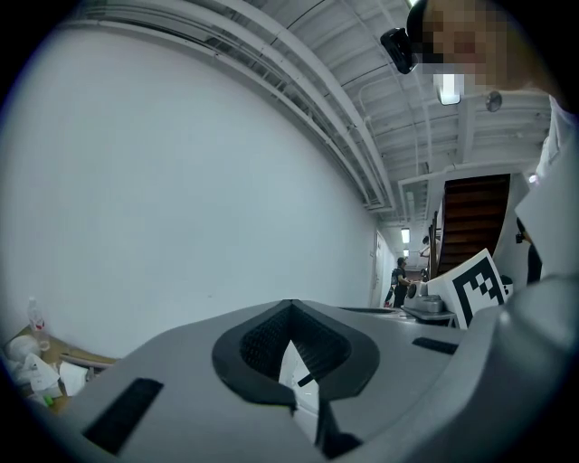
Depth ordering question: the spot at pixel (195,152) in front of the spot at pixel (336,195) relative to the camera?
Answer: Yes
Depth ordering question: the spot at pixel (271,259) in front of the spot at pixel (306,174) relative to the camera?
Answer: Yes
Depth ordering question: the spot at pixel (327,299) in front of the spot at pixel (223,157) relative to the camera?
Answer: No
